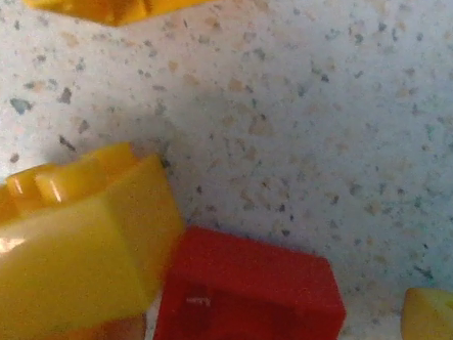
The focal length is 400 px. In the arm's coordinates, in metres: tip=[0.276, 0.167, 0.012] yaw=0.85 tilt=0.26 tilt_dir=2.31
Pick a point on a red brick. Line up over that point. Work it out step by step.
Red brick: at (239, 321)
Going straight down, the gripper lands at: (272, 309)
Gap right in the picture ≈ -0.006 m
Gap up in the picture ≈ 0.010 m, ignoring height (the point only appears below the landing spot because of the viewpoint)
Picture right, in the arm's axes = (cos(yaw), sin(yaw)) = (cos(0.85), sin(0.85)) = (0.660, 0.751)
Picture up, in the arm's axes = (-sin(yaw), cos(yaw)) = (-0.751, 0.660)
Move = gap right × picture right + gap up × picture up = -0.006 × (0.660, 0.751) + 0.010 × (-0.751, 0.660) = (-0.011, 0.002) m
Goal = tip + move = (0.276, 0.167) + (-0.011, 0.002) = (0.265, 0.169) m
Length of the move = √((-0.011)² + 0.002²) = 0.011 m
Lined up to begin with (within 0.02 m)? 0.011 < 0.02, so yes
